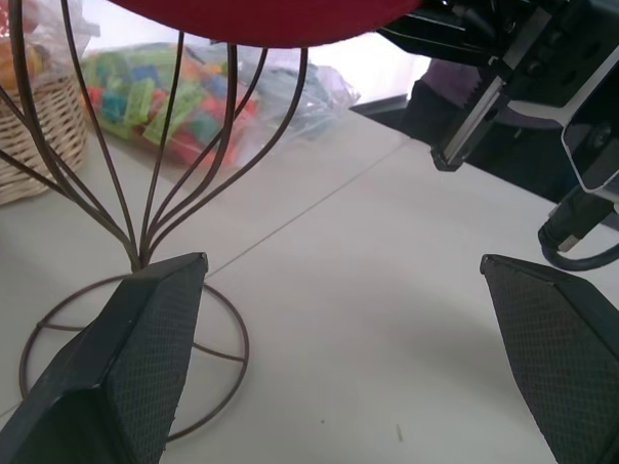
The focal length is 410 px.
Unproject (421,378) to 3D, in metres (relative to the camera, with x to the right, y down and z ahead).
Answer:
(0.093, 0.121, 0.332)

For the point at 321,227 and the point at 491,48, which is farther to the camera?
the point at 321,227

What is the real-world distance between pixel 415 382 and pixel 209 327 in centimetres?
17.4

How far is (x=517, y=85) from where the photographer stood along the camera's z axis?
14.0 cm

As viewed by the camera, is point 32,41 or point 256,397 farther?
point 32,41

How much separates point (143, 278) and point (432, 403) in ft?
0.98

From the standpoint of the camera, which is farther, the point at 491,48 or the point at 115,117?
the point at 115,117

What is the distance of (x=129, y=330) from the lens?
6.3 cm

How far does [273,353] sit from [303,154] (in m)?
0.35

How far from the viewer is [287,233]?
0.45 metres

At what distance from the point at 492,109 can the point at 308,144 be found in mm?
489

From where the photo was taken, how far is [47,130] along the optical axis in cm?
38.6

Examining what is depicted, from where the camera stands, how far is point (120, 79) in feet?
1.67

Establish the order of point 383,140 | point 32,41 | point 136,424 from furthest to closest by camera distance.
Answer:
1. point 383,140
2. point 32,41
3. point 136,424

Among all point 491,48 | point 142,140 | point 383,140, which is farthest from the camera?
point 383,140

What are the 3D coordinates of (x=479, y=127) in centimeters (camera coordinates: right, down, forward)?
(6.5, -4.0, 15.5)

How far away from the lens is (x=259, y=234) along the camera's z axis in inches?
17.17

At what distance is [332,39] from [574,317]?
0.08 metres

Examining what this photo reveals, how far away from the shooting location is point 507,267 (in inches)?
3.53

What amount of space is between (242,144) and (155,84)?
13.2 cm

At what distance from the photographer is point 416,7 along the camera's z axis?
123 millimetres

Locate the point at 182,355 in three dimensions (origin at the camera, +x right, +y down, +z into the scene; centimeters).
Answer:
(-2.6, 2.6, 8.4)

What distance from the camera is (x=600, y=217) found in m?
0.16
